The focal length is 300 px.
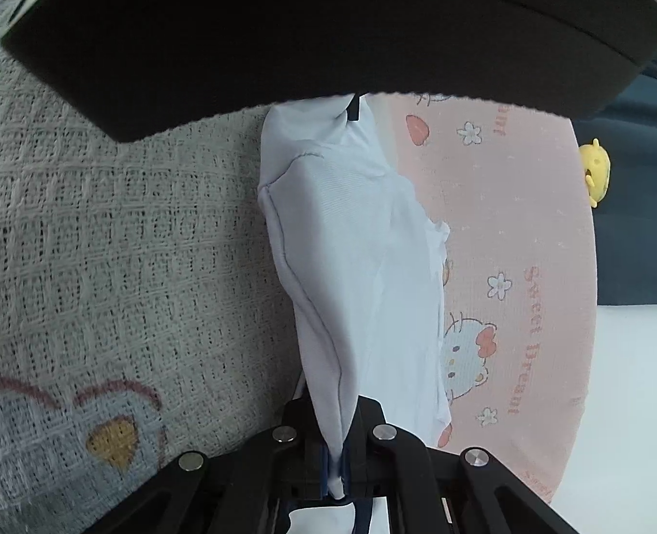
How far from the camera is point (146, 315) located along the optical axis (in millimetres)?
76

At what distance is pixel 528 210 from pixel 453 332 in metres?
0.304

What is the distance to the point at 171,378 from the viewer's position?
0.080m

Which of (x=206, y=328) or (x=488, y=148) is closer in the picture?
(x=206, y=328)

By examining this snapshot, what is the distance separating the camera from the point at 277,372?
12.3 centimetres

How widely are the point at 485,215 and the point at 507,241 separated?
0.070 meters

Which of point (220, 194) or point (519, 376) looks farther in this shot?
point (519, 376)

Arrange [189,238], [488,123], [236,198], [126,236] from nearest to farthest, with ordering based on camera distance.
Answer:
[126,236] → [189,238] → [236,198] → [488,123]

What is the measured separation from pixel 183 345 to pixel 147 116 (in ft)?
0.231

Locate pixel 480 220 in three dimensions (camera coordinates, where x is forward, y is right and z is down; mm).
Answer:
(536, 303, -97)

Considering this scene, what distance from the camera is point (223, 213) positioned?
0.107 m

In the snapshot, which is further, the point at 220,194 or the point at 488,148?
the point at 488,148

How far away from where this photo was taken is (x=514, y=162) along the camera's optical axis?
0.503 metres

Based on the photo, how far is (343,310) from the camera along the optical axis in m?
0.088

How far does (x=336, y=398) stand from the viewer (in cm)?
8.6

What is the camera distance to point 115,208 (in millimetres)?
68

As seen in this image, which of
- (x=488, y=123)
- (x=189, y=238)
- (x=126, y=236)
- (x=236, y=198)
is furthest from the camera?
(x=488, y=123)

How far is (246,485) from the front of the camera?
0.059 m

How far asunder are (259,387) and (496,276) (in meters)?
0.564

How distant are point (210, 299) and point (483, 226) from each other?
1.866ft

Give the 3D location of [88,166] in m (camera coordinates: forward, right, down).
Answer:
(0.058, -0.065, -0.029)

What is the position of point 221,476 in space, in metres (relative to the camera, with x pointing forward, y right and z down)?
(0.068, -0.032, 0.061)

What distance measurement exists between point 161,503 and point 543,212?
686 millimetres
